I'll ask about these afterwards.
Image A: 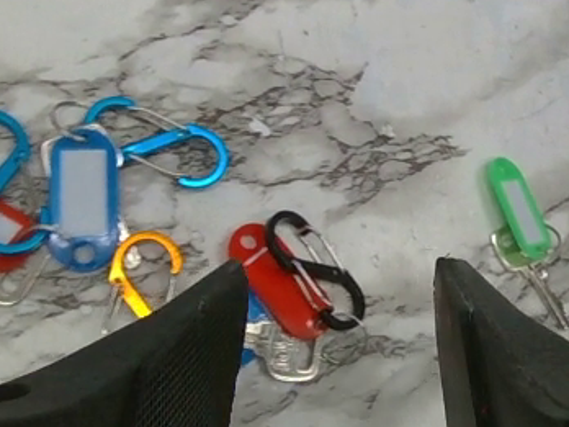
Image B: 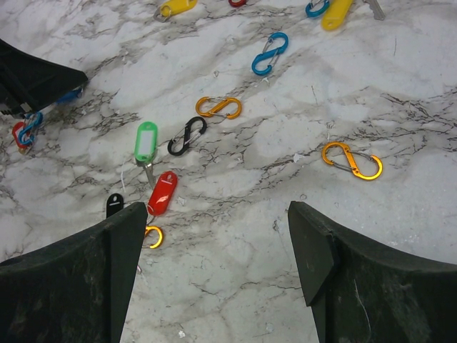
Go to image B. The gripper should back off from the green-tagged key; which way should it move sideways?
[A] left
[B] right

B

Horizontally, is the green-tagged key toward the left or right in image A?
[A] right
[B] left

A

